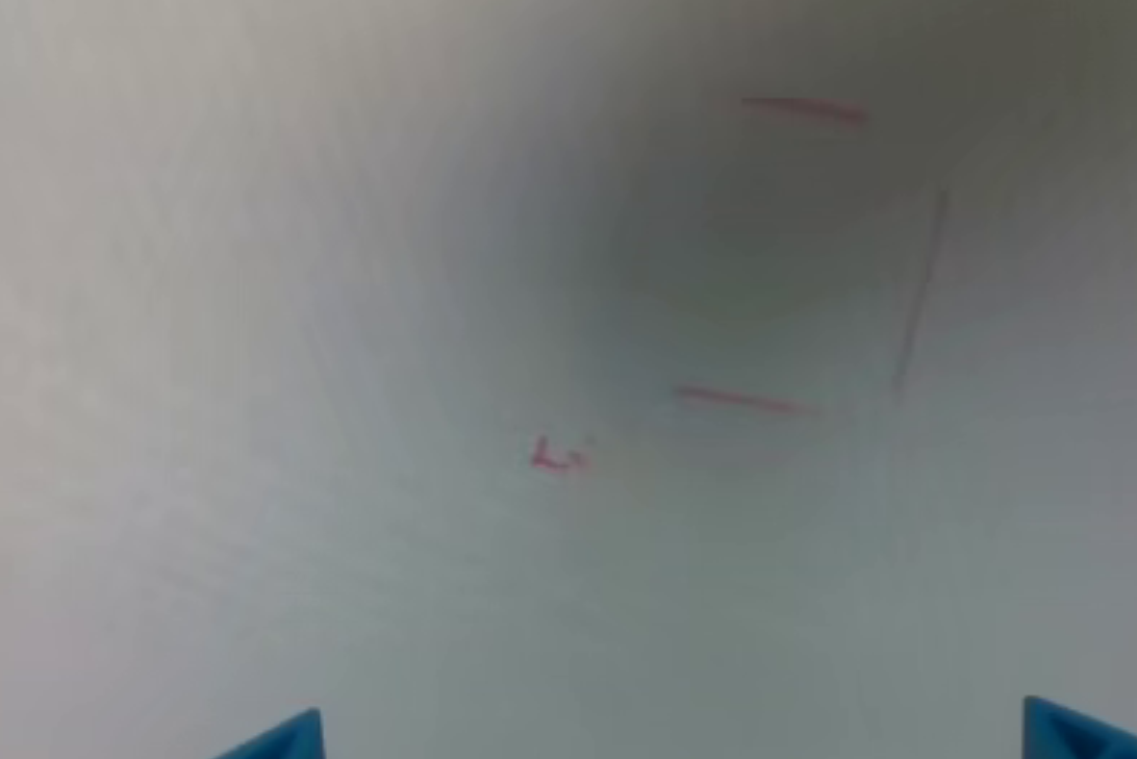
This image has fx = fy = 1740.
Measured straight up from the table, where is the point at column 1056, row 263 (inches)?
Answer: 0.0
